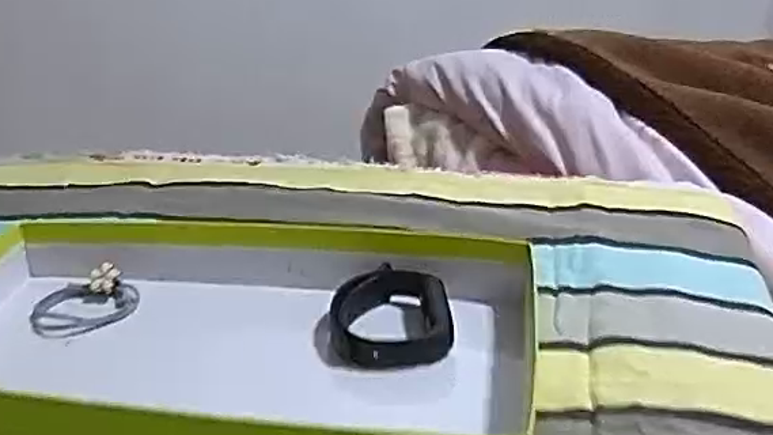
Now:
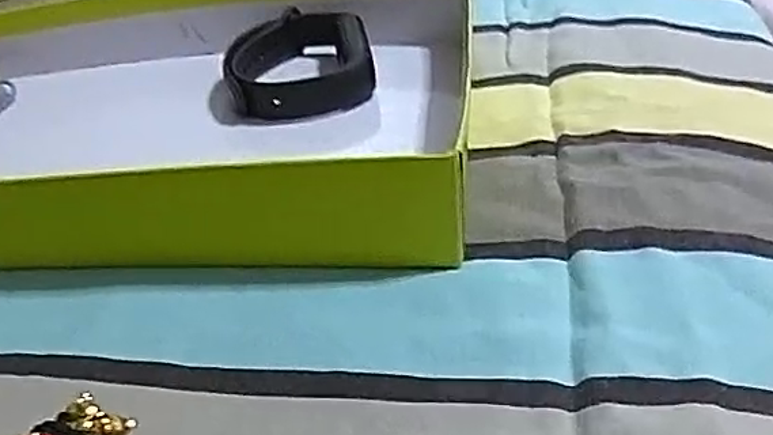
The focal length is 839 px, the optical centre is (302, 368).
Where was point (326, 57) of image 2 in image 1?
[411, 309]
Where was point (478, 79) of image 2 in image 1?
[536, 345]
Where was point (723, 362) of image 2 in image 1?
out of view
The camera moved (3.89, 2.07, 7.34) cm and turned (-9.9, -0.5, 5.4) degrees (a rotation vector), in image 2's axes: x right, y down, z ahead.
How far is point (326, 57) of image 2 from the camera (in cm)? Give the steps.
Match in image 1: (411, 309)
Lens distortion: too large to triangulate
Estimated depth ≈ 31.7 cm
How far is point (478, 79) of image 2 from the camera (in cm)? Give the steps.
Match in image 1: (536, 345)
Lens distortion: too large to triangulate
Estimated depth ≈ 28.8 cm
